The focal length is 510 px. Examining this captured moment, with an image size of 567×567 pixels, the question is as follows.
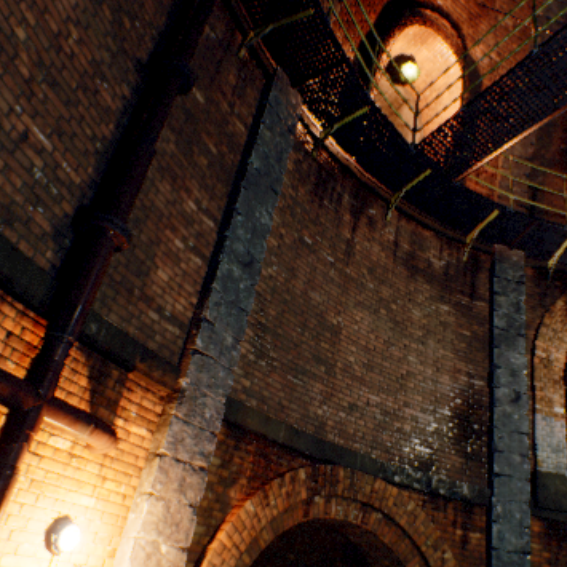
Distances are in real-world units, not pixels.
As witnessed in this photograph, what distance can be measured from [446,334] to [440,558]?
3770 millimetres

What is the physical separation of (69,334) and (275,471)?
11.0ft

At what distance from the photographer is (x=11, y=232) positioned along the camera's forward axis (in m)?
4.09

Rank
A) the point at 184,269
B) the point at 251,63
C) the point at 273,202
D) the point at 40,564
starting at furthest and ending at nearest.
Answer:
1. the point at 251,63
2. the point at 273,202
3. the point at 184,269
4. the point at 40,564

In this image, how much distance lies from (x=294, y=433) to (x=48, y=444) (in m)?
3.12

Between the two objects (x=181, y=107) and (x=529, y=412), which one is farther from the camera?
(x=529, y=412)

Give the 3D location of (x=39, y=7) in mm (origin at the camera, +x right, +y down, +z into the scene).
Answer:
(-1797, -2036, 4384)

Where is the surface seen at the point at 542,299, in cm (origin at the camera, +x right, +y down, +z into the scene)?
(521, 34, 974)

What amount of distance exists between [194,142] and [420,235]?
5033mm

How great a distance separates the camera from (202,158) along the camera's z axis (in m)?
6.45

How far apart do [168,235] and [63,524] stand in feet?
9.77

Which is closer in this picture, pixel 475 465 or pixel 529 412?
pixel 475 465

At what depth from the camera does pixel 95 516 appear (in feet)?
14.7

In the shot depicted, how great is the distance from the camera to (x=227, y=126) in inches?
276

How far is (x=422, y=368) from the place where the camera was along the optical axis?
8.37 meters

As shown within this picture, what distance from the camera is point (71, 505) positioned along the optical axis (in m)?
4.29

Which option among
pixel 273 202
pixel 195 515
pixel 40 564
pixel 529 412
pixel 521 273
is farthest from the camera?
pixel 521 273

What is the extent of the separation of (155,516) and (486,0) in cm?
1175

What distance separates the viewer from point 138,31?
5.61 metres

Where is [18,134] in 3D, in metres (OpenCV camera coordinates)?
(-1.91, -1.05, 4.18)

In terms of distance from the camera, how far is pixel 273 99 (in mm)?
7709

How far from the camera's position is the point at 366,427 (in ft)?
24.3

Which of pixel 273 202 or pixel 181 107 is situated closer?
pixel 181 107
